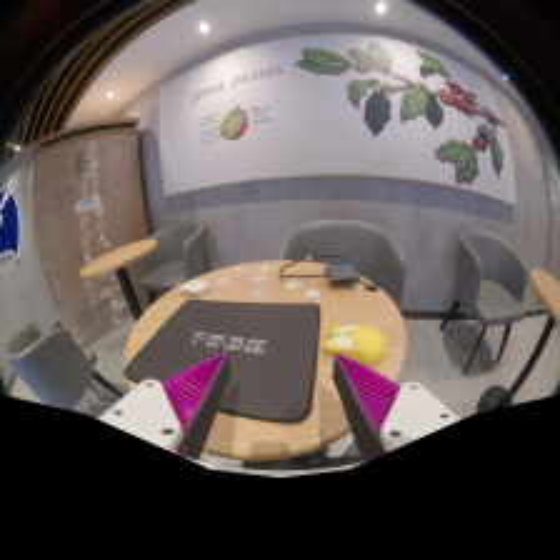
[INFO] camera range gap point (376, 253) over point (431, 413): 106.5 cm
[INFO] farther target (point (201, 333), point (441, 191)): Point (441, 191)
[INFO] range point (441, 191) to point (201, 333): 154.7 cm
